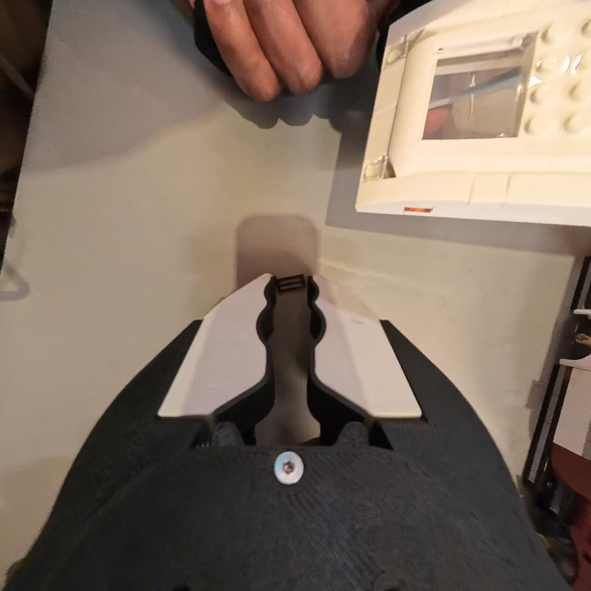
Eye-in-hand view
| pixel (120,379) z distance from camera | 14.4 cm. |
| pixel (205,307) depth (from camera) | 14.7 cm. |
| pixel (8,532) depth | 13.9 cm. |
| 3D dist pixel (205,307) to pixel (16,252) | 11.9 cm. |
| measured depth of pixel (16,252) | 15.0 cm. |
